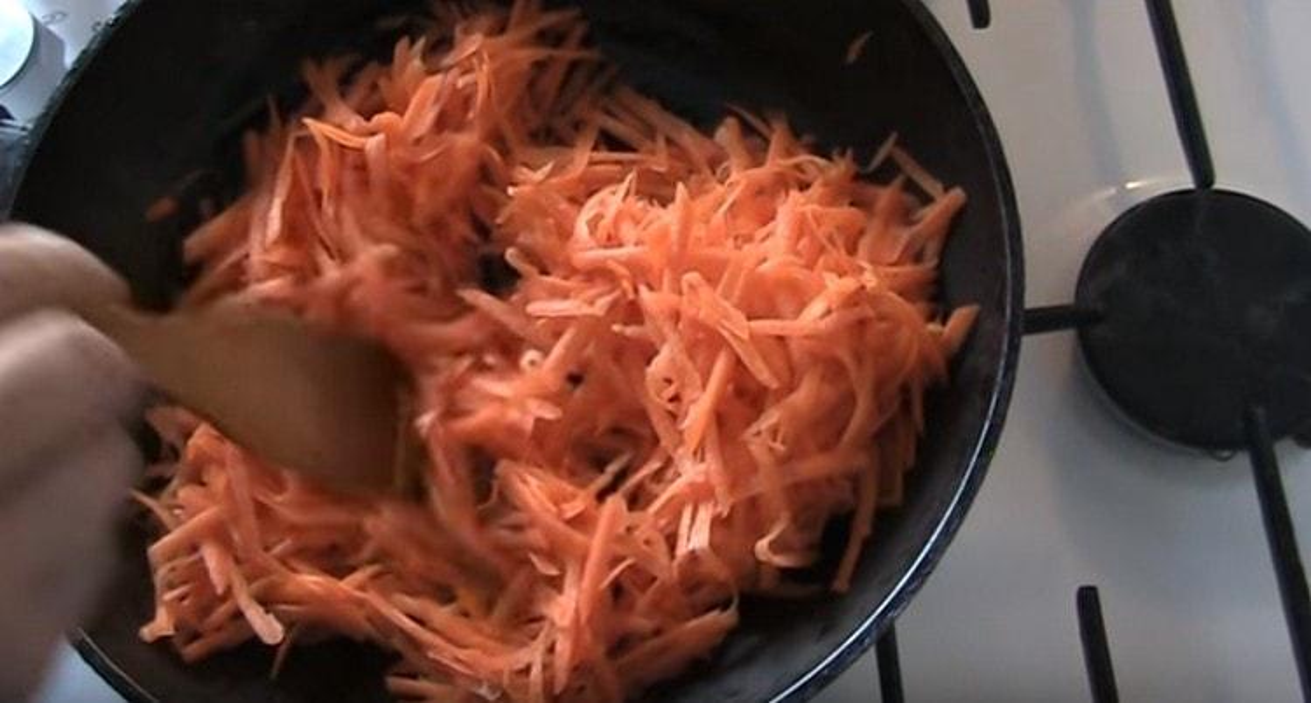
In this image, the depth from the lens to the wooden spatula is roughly 795 mm.
